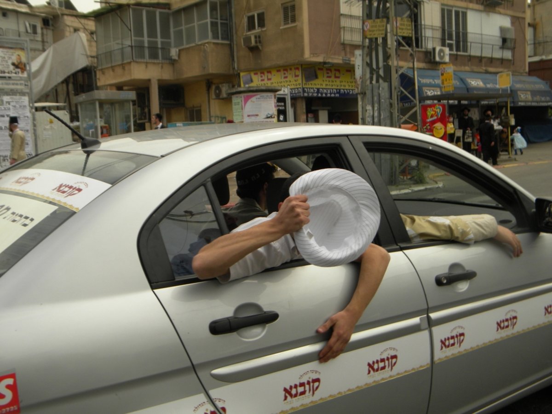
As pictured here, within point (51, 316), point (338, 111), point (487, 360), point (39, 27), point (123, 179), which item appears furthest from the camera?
point (39, 27)

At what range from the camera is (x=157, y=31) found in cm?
2961

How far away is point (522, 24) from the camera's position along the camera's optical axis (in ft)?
112

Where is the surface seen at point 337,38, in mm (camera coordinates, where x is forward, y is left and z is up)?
(25938, -2722, 7453)

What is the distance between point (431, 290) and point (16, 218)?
4.92 feet

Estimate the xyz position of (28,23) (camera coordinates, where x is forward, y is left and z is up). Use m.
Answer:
(38.00, 16.09, 11.91)

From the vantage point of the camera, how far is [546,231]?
2.65 m

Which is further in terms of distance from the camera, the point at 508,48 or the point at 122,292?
the point at 508,48

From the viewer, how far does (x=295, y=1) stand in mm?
25219

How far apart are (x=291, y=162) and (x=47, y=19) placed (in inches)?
1609

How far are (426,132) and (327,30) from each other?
33.3 ft

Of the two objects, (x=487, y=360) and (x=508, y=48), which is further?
(x=508, y=48)

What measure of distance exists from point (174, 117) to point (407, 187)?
29.7 meters

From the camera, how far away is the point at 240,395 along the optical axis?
1725mm

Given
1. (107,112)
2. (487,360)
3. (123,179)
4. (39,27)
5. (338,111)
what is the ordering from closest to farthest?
(123,179), (487,360), (107,112), (338,111), (39,27)

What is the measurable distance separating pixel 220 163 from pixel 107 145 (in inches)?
23.8

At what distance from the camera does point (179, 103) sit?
3156 centimetres

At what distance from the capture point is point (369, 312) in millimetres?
2041

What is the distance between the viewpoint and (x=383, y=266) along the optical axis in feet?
6.75

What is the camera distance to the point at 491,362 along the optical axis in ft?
7.98

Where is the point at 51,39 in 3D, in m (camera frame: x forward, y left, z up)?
(39.53, 15.18, 11.33)

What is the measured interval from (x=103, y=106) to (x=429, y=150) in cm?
1620
